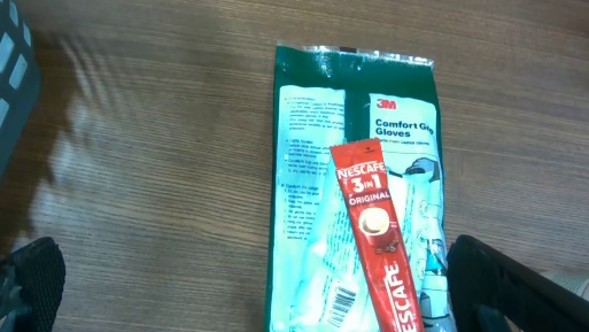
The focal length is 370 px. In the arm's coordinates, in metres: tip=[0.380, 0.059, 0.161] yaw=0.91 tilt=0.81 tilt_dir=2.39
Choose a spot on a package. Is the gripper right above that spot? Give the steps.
Package: at (355, 95)
Where the gripper would land: (232, 260)
Offset right in the image ~ 0.091 m
Offset up in the image ~ 0.123 m
Image right, in the arm's axes = (cos(yaw), sin(yaw)) = (cos(0.91), sin(0.91)) = (0.614, 0.790)
Image up, in the arm's axes = (-sin(yaw), cos(yaw)) = (-0.790, 0.614)
Move = offset right * image right + offset up * image up = 0.091 * (0.614, 0.790) + 0.123 * (-0.790, 0.614) = (-0.041, 0.147) m
Target = tip + move = (0.380, 0.059) + (-0.041, 0.147) = (0.339, 0.206) m
Distance to move = sqrt((-0.041)**2 + 0.147**2) = 0.153 m
Lined up (within 0.02 m)? 0.153 >= 0.02, so no
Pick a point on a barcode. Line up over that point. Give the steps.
Barcode: at (345, 296)
Where the gripper would land: (232, 260)
Offset right in the image ~ 0.066 m
Offset up in the image ~ -0.020 m
Image right, in the arm's axes = (cos(yaw), sin(yaw)) = (cos(0.91), sin(0.91)) = (0.614, 0.790)
Image up, in the arm's axes = (-sin(yaw), cos(yaw)) = (-0.790, 0.614)
Move = offset right * image right + offset up * image up = 0.066 * (0.614, 0.790) + (-0.020) * (-0.790, 0.614) = (0.056, 0.040) m
Target = tip + move = (0.380, 0.059) + (0.056, 0.040) = (0.436, 0.099) m
Distance to move = sqrt(0.056**2 + 0.040**2) = 0.069 m
Lined up before moving (within 0.02 m)? 0.069 >= 0.02, so no
